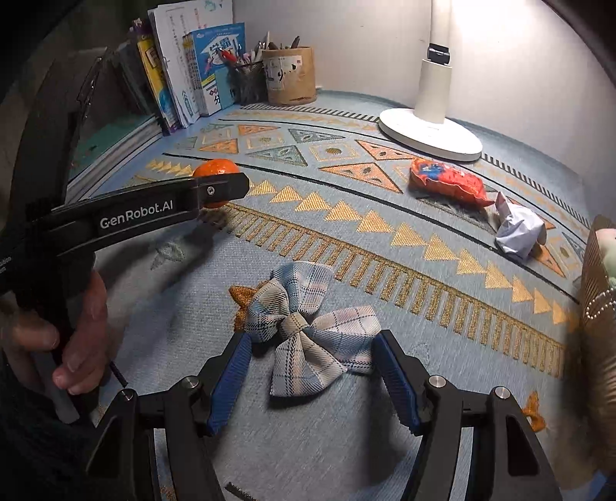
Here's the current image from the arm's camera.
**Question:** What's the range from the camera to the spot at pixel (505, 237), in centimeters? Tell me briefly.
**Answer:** The spot at pixel (505, 237) sits 14.9 centimeters from the camera.

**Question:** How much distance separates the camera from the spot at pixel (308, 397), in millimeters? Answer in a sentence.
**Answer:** Looking through the camera, the spot at pixel (308, 397) is about 112 millimeters away.

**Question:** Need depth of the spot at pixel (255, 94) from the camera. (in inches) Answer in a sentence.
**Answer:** From the viewpoint of this photo, the spot at pixel (255, 94) is 15.2 inches away.

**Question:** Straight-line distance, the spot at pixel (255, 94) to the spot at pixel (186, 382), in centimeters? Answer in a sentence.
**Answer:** As the crow flies, the spot at pixel (255, 94) to the spot at pixel (186, 382) is 52.7 centimeters.

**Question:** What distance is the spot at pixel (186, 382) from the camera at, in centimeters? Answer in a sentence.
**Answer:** Seen from the camera, the spot at pixel (186, 382) lies at a depth of 7.1 centimeters.

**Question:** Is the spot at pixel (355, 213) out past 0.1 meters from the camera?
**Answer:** Yes.

